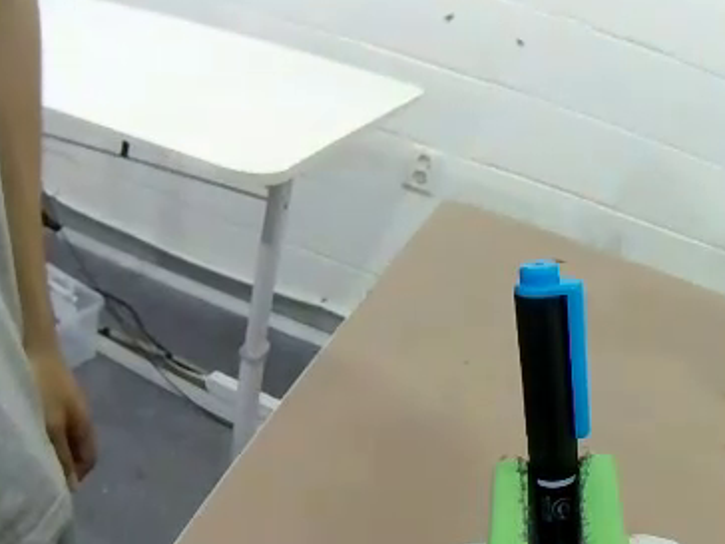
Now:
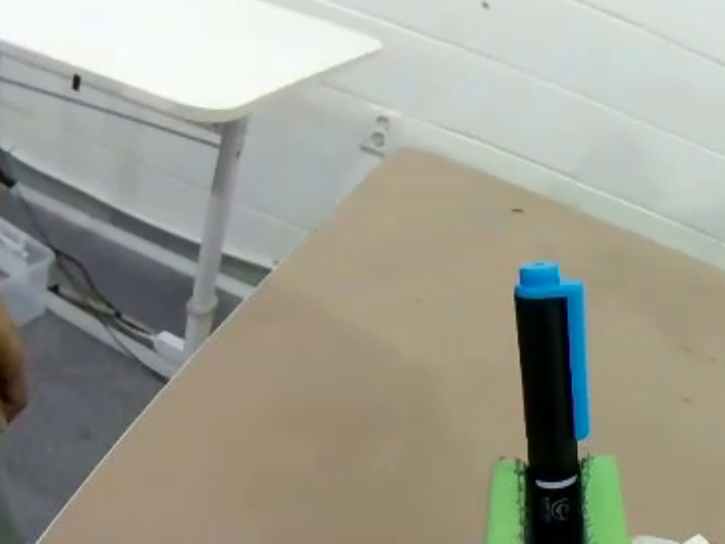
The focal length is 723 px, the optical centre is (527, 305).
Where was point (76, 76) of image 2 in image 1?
[125, 143]
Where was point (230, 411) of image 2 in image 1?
[300, 479]
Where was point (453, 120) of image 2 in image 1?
[492, 156]
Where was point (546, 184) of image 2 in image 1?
[586, 215]
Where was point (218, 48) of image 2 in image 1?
[261, 106]
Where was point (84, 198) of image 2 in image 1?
[130, 240]
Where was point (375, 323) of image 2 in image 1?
[430, 387]
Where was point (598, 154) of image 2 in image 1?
[636, 184]
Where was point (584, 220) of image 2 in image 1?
[624, 267]
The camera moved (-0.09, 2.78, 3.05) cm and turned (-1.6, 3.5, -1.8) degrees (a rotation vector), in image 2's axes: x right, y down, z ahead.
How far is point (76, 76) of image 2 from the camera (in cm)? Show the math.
Match in image 1: (125, 143)
Lens distortion: too large to triangulate
Depth by eye ≈ 60.5 cm
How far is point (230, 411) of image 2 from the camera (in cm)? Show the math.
Match in image 1: (300, 479)
Lens distortion: too large to triangulate
Depth by eye ≈ 33.6 cm
